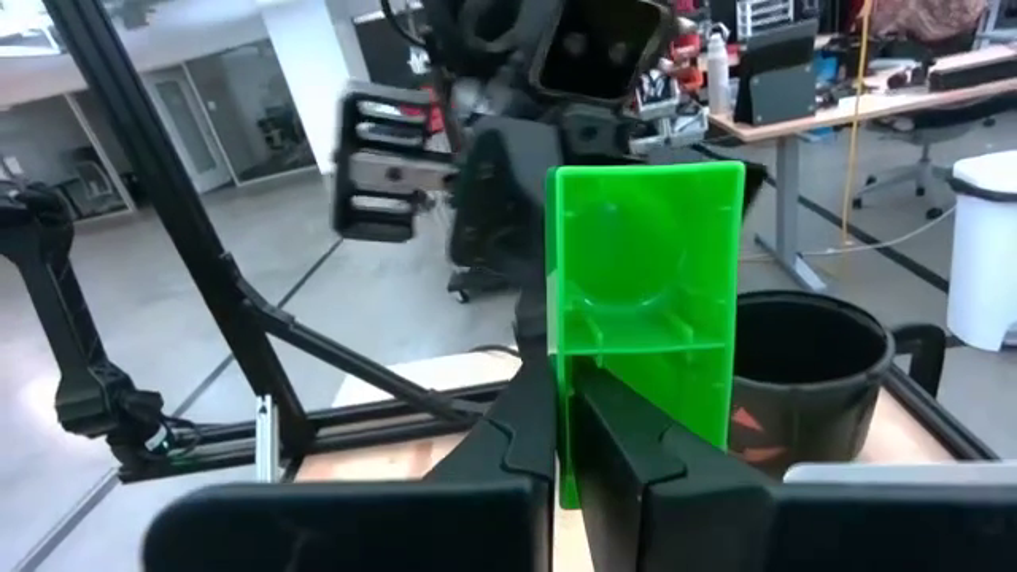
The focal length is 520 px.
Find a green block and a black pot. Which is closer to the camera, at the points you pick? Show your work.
Green block: pixel (644, 221), depth: about 8.8 cm
Black pot: pixel (814, 347), depth: about 53.2 cm
Depths: 8.8 < 53.2
Answer: green block
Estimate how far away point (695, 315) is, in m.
0.09
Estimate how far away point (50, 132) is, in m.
4.58
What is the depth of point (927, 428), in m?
0.51
